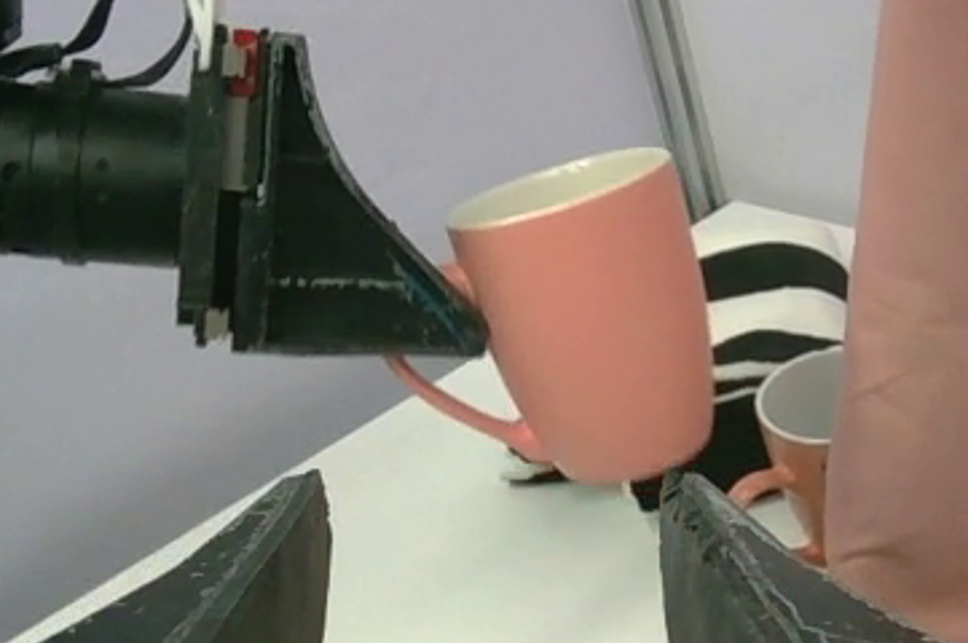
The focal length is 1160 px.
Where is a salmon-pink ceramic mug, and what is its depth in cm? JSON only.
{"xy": [577, 255], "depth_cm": 36.9}
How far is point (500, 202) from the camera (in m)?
0.422
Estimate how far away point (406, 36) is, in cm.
87.8
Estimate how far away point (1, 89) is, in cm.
34.3
